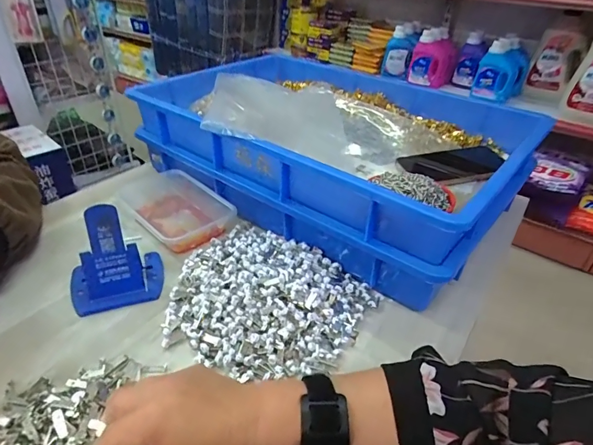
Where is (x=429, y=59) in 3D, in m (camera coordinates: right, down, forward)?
(0.514, -0.631, 1.558)

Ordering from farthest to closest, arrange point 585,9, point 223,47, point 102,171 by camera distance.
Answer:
point 223,47, point 102,171, point 585,9

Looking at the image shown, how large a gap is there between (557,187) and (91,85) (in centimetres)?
178.4

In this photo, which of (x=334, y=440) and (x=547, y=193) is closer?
(x=334, y=440)

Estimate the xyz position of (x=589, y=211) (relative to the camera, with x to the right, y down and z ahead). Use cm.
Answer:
(102.0, -3.7, 139.9)

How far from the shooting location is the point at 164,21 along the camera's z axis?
2.36 m

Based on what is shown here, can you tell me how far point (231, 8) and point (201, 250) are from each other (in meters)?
1.98

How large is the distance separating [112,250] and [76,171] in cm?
151.9

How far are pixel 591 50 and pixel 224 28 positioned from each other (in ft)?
5.50

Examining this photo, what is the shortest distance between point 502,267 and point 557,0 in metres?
0.86

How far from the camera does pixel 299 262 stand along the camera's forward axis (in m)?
0.48

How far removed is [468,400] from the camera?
0.29 meters

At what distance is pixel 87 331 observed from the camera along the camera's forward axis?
42.0 cm

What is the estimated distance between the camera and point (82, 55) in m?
1.53

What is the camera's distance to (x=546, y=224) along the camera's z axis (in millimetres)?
1460

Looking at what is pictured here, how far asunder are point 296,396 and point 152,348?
0.18 meters

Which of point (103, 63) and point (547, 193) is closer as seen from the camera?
point (547, 193)

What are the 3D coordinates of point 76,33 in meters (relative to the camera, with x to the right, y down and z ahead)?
(-0.806, -0.691, 1.474)

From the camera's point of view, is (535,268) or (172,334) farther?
(535,268)

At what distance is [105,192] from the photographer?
2.038 feet

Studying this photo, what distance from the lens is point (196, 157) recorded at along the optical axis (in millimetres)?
601

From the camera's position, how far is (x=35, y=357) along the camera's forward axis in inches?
15.54

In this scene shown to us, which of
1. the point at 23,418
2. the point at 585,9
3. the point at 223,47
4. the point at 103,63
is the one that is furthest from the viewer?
the point at 223,47
